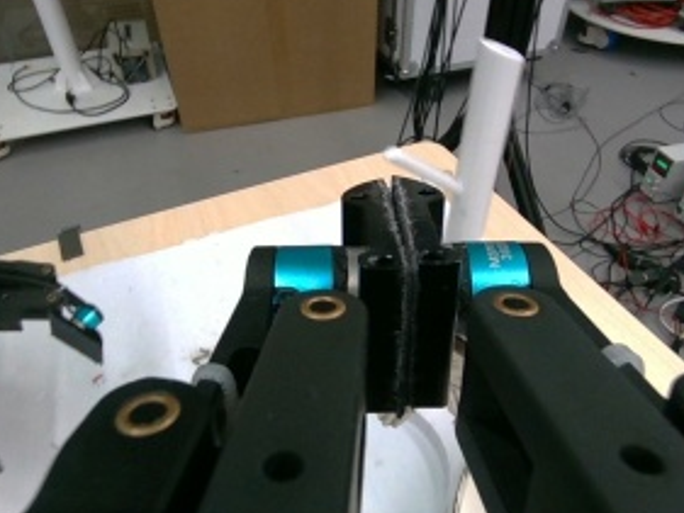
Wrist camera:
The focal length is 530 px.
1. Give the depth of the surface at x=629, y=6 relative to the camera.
7.9ft
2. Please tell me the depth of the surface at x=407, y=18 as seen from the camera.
6.2ft
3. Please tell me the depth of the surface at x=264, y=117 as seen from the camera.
6.5ft
